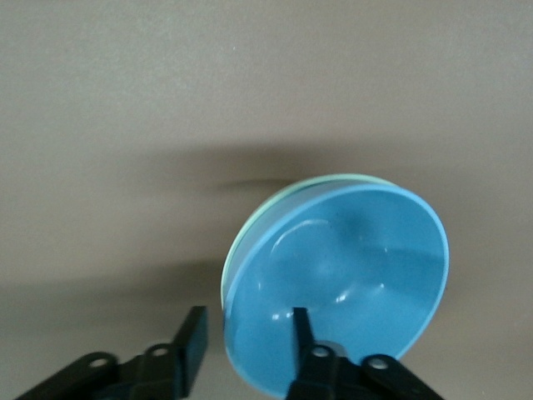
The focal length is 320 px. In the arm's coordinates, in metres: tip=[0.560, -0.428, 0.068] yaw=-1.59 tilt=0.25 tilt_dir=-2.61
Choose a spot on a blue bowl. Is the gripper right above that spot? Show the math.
Blue bowl: at (351, 247)
Where the gripper would land: (243, 284)
Error right in the image ≈ 0.075 m
Error up in the image ≈ 0.012 m
Image right, in the arm's axes = (cos(yaw), sin(yaw)) = (cos(-1.59), sin(-1.59)) = (-0.019, -1.000)
Image up, in the arm's axes = (-sin(yaw), cos(yaw)) = (1.000, -0.019)
Move = error right * image right + error up * image up = 0.075 * (-0.019, -1.000) + 0.012 * (1.000, -0.019) = (0.011, -0.075) m
Target = tip + move = (0.560, -0.428) + (0.011, -0.075) = (0.571, -0.503) m
Length of the move = sqrt(0.011^2 + (-0.075)^2) = 0.076 m
Lined up (within 0.02 m)? 0.076 >= 0.02, so no
